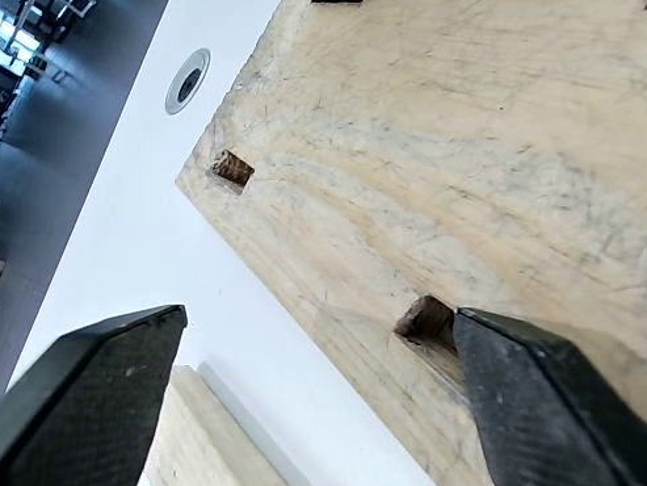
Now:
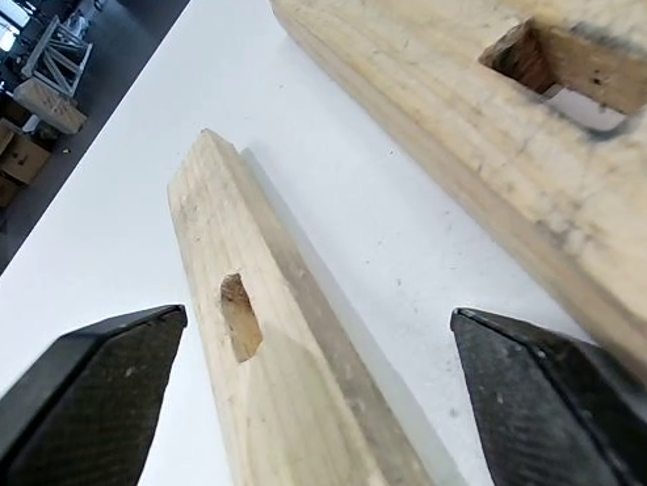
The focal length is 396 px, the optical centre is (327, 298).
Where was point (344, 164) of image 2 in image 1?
[318, 389]
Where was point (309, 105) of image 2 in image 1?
[258, 315]
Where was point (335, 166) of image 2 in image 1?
[308, 390]
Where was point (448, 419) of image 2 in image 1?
out of view
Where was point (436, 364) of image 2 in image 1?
out of view
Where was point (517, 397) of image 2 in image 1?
on the gripper
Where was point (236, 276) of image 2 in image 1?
out of view
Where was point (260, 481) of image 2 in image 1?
out of view
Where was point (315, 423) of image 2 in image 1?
out of view
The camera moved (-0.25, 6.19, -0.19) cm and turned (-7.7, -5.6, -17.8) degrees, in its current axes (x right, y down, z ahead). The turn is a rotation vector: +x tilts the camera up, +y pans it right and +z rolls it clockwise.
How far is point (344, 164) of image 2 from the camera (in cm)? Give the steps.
In image 1: (318, 389)
Lens distortion: small
Without the rotation = (318, 389) rotated by (7.7, 5.6, 17.8) degrees = (337, 334)
Disparity in y = 334 − 164 = 170 px
Pixels from centre = 334 − 298 = 36 px
Depth = (focal length × move down − pixels from centre × move ahead) / disparity = (396 × 6.19 − 36 × (-0.19)) / 170 = (2451.24 − (-6.84)) / 170 = 2458.08 / 170 = 14.5 cm
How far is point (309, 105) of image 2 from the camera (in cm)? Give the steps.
In image 1: (258, 315)
Lens distortion: small
Without the rotation = (258, 315) rotated by (7.7, 5.6, 17.8) degrees = (303, 247)
Disparity in y = 247 − 105 = 142 px
Pixels from centre = 247 − 298 = -51 px
Depth = (focal length × move down − pixels from centre × move ahead) / disparity = (396 × 6.19 − (-51) × (-0.19)) / 142 = (2451.24 − 9.69) / 142 = 2441.55 / 142 = 17.2 cm
